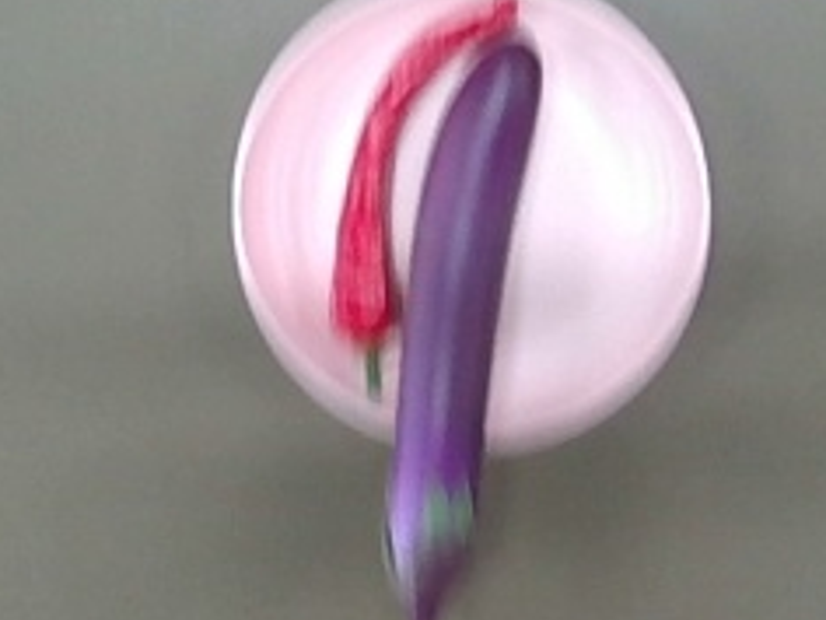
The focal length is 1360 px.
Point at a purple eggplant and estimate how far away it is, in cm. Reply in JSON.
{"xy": [467, 204], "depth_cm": 55.6}
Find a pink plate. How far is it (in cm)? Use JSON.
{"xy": [614, 208], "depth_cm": 58.2}
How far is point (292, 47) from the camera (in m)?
0.566
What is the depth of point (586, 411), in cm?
57.2
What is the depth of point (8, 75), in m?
0.589
